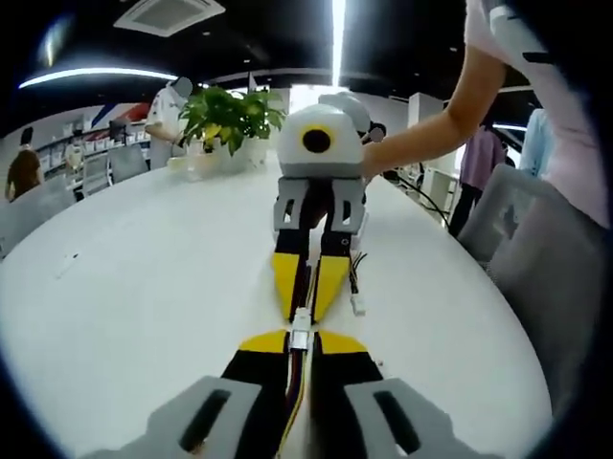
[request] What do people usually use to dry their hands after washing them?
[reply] a towel
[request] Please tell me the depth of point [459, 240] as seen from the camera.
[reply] approx. 281 mm
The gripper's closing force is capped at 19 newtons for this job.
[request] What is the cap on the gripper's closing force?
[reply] The closing force is capped at 19 newtons.
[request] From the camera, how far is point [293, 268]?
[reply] approx. 141 mm
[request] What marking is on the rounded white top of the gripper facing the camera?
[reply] a dark circle with a yellow ring
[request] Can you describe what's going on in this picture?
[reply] Two grippers with yellow-tipped fingers meet over a white table, with a small white connector and thin wires between them, while people and a leafy plant are in the background.
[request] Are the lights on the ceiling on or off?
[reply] on
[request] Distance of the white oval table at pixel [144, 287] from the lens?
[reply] approx. 142 mm
